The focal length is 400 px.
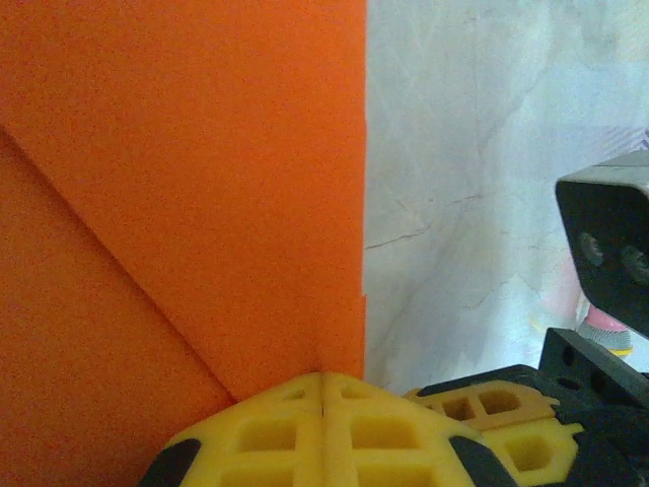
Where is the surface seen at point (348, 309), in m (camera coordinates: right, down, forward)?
(0.007, 0.016, 0.097)

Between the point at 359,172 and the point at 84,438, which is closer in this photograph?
the point at 84,438

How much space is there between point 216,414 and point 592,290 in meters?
0.105

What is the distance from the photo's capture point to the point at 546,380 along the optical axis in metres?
0.128

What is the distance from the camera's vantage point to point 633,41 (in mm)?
284

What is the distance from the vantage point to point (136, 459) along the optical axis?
65 millimetres

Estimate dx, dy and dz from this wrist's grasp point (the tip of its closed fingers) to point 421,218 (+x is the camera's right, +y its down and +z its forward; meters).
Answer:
(0.029, -0.043, 0.022)

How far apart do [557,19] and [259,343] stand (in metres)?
0.173

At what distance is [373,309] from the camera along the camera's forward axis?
0.108m

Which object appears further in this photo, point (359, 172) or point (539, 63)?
point (539, 63)

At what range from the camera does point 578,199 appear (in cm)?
10.3

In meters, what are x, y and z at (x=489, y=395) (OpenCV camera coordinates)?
(0.051, 0.045, 0.118)

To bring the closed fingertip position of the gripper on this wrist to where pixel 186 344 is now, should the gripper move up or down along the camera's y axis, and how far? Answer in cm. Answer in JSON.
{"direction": "up", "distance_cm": 1.8}

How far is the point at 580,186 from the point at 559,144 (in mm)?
125

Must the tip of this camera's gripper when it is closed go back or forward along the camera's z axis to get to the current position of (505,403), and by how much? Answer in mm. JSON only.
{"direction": "forward", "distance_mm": 23}

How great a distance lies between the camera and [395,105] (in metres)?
0.092

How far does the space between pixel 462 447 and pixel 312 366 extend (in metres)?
0.039

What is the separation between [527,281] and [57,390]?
23.4 cm

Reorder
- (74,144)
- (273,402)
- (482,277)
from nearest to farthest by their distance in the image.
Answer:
(74,144), (273,402), (482,277)

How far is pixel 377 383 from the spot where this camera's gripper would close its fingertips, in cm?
3.3

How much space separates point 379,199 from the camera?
0.317ft

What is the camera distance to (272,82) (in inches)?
2.55

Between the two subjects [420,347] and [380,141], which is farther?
[420,347]

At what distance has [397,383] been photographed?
13.0 cm

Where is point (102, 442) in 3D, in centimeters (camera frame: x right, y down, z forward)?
(-3.3, 3.1, 6.1)

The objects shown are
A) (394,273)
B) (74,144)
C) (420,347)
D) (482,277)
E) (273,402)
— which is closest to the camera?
(74,144)

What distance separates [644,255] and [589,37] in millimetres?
166
